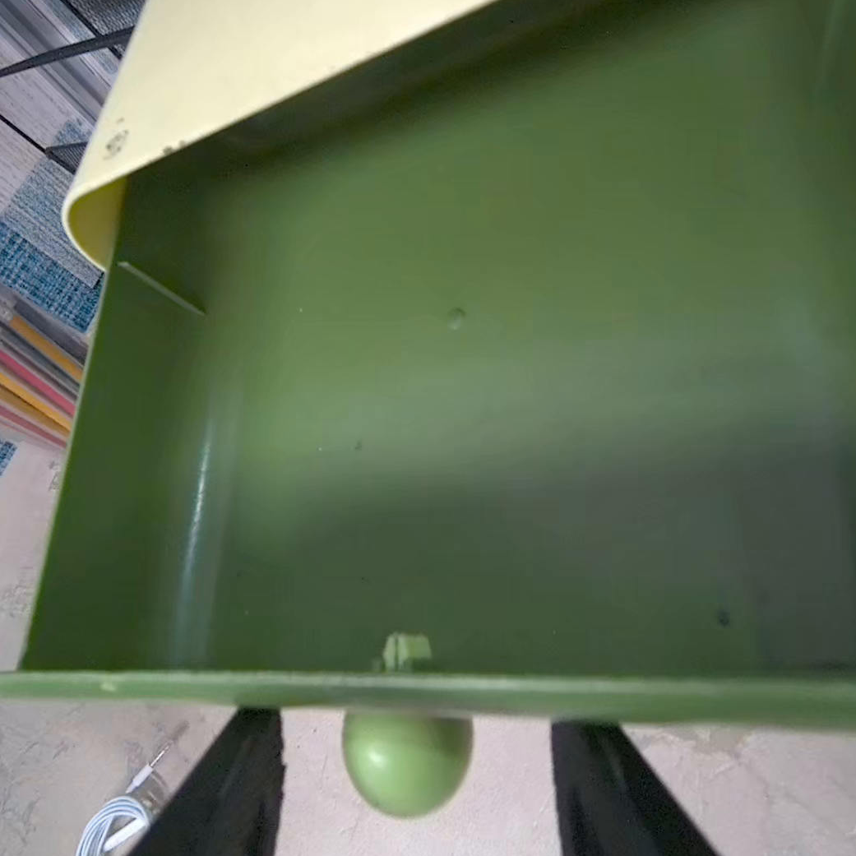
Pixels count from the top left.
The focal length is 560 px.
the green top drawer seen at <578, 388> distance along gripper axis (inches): 2
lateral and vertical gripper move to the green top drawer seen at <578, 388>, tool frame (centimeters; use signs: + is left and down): (-4, -3)
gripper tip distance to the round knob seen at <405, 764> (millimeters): 8
